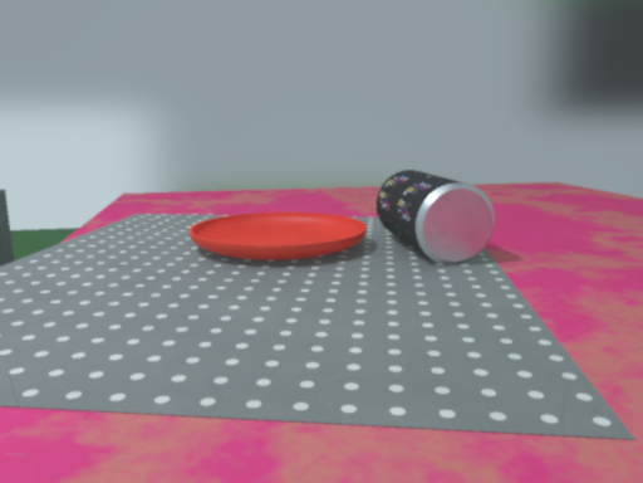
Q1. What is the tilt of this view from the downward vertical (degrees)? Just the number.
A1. 78

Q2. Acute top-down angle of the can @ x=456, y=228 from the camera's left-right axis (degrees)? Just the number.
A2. 80

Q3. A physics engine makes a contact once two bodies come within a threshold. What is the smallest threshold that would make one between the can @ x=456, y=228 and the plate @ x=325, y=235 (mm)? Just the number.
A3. 19

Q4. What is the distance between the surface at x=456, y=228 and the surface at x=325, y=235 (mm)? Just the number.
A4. 152

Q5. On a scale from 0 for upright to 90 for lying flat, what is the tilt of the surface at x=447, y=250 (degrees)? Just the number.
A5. 0

